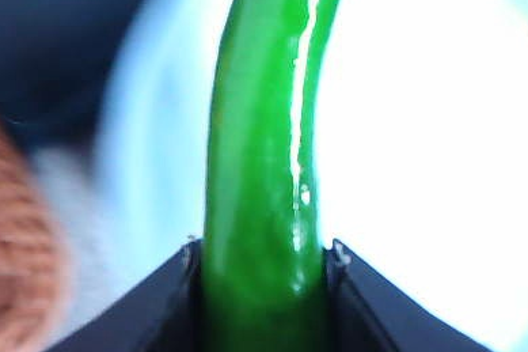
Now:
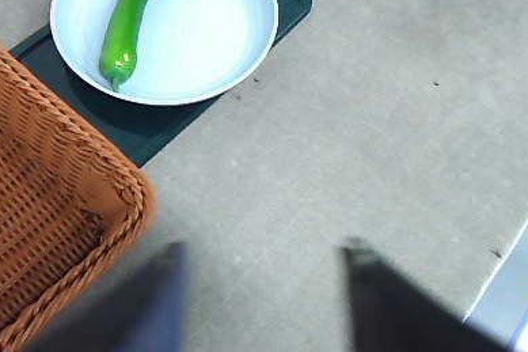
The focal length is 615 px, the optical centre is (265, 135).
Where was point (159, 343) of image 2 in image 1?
on the gripper
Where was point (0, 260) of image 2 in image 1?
out of view
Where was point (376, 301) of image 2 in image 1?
on the gripper
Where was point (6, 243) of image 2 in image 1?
out of view
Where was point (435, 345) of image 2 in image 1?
on the gripper
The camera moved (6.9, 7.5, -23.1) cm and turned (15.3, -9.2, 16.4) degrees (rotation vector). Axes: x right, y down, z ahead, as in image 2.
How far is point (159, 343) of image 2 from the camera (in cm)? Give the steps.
In image 1: it moves with the camera, so can't triangulate
Depth by eye ≈ 10.6 cm
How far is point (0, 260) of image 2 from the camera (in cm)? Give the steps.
In image 1: out of view, so can't triangulate
Depth by eye ≈ 45.3 cm
